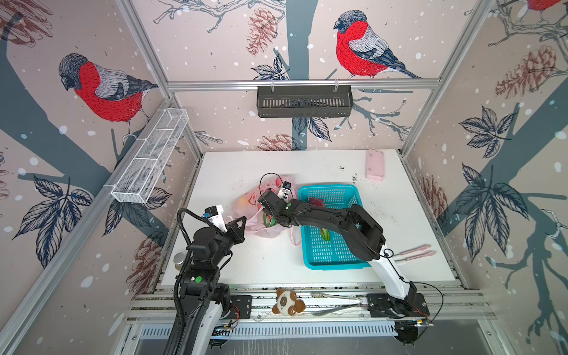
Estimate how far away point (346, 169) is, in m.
1.171
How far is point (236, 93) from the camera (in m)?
1.024
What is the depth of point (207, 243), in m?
0.559
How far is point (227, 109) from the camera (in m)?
1.092
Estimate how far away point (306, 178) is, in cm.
113.2
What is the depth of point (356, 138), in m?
1.241
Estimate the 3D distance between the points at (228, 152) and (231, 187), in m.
0.262
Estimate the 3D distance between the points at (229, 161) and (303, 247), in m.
0.672
